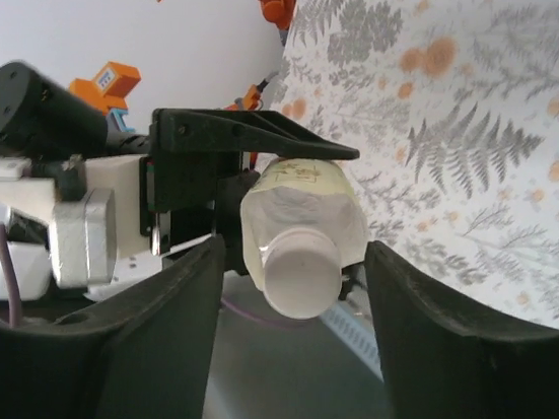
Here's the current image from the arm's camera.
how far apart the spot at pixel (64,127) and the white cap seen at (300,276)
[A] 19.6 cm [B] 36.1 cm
A
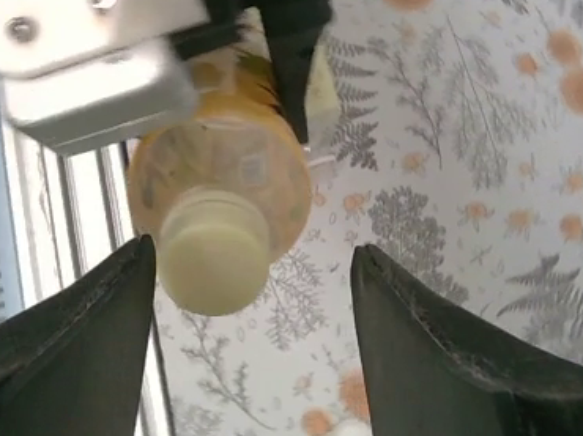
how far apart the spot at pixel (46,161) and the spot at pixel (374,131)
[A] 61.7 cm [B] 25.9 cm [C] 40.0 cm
B
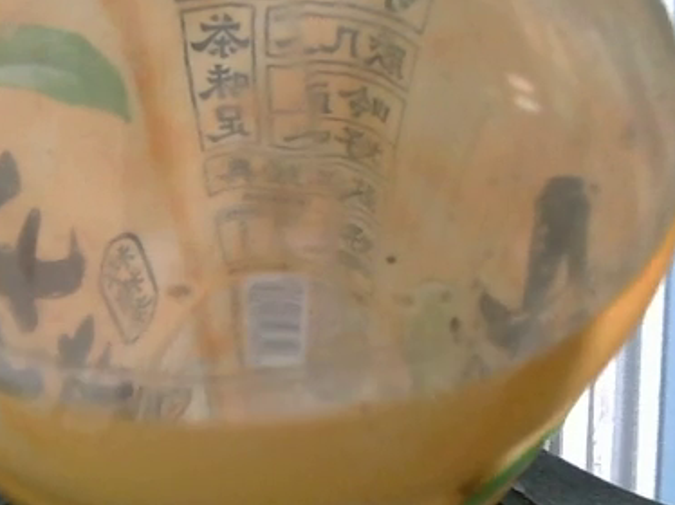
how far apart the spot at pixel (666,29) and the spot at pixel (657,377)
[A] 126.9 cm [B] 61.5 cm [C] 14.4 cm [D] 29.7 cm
C
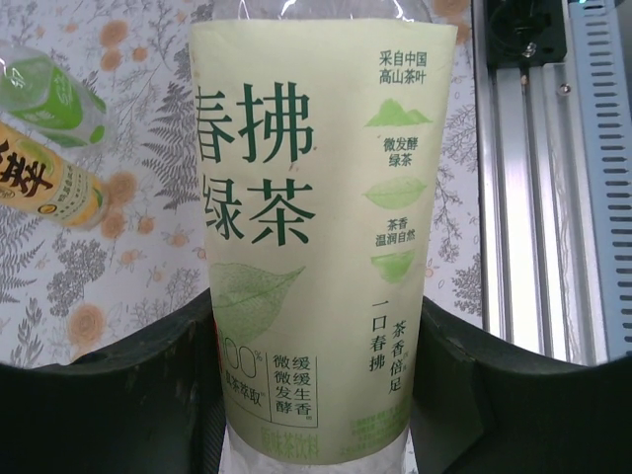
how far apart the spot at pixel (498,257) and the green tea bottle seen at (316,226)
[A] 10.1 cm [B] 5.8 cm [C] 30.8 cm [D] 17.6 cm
C
